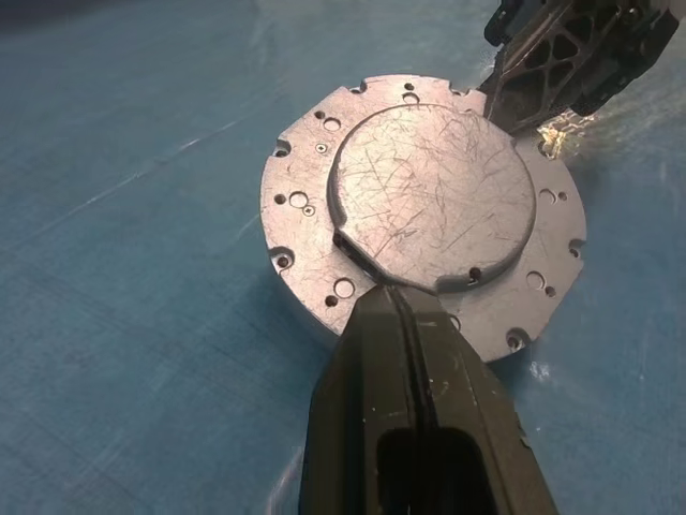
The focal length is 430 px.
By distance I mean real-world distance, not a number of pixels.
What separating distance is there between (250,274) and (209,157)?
3.59 inches

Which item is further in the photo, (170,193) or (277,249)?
(170,193)

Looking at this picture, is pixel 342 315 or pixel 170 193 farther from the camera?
pixel 170 193

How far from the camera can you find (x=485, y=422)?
6.0 centimetres

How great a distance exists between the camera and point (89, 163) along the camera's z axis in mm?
217

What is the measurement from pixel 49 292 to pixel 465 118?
0.161 metres

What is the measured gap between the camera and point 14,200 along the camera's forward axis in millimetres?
196

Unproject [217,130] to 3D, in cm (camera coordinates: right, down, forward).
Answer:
(-7.3, -7.6, 23.7)

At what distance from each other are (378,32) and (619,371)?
0.321 m

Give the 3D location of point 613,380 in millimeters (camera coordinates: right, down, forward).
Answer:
(80, 35, 124)

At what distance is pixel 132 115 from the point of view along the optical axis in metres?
0.254

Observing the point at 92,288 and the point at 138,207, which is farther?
the point at 138,207

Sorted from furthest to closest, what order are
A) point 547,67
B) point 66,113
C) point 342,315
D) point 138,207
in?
point 66,113, point 138,207, point 547,67, point 342,315

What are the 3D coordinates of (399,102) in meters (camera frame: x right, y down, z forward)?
(0.018, -0.053, 0.137)

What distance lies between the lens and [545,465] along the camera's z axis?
0.109 metres

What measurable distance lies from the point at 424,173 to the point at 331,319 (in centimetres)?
5.0

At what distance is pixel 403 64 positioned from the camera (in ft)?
0.972

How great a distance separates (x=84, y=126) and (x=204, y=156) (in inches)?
3.57

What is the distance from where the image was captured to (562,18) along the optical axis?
5.89 inches

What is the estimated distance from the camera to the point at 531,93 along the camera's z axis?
0.151 meters

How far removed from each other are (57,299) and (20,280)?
0.072 feet

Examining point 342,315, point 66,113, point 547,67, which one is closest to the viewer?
point 342,315

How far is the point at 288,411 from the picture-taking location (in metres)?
0.120
